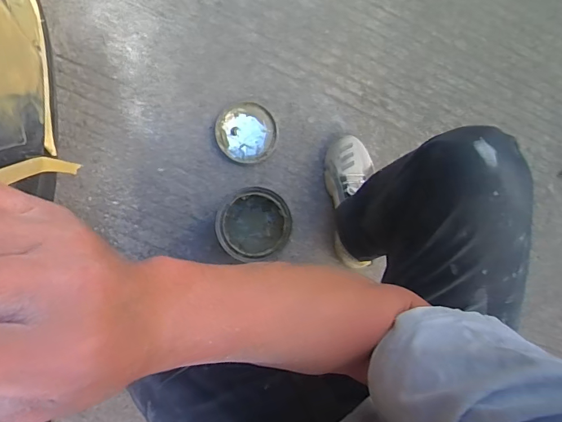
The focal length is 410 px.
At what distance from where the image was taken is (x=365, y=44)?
824 mm

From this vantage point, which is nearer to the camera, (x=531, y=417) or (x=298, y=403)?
(x=531, y=417)

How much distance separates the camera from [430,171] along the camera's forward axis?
0.417 metres

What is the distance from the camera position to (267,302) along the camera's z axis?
0.269m

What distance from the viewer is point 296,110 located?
81.3 cm

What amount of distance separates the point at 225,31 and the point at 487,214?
0.605 meters

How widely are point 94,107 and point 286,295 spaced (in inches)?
25.70

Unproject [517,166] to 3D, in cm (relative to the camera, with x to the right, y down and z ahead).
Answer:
(22.3, -4.2, 38.5)

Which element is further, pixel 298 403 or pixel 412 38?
pixel 412 38

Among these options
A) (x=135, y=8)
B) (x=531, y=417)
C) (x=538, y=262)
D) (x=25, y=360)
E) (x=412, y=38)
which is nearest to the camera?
(x=25, y=360)

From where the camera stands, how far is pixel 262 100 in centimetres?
81.7

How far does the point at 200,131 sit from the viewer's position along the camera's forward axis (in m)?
0.789

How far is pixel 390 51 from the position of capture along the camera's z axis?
2.823 feet

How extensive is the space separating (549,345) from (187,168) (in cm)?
86.4

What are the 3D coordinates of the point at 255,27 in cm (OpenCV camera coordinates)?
(-4.9, -34.8, 77.6)

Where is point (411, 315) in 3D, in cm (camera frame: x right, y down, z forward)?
(9.8, 7.8, 30.5)

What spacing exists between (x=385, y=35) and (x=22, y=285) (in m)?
0.856

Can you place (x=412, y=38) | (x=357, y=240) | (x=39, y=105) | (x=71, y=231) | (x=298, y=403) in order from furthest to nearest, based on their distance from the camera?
(x=412, y=38)
(x=357, y=240)
(x=298, y=403)
(x=39, y=105)
(x=71, y=231)

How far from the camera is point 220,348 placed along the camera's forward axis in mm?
233

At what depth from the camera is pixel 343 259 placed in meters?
0.821

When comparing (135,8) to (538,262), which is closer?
(135,8)

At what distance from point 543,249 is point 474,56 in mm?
467

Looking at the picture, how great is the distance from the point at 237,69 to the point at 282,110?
0.391 ft
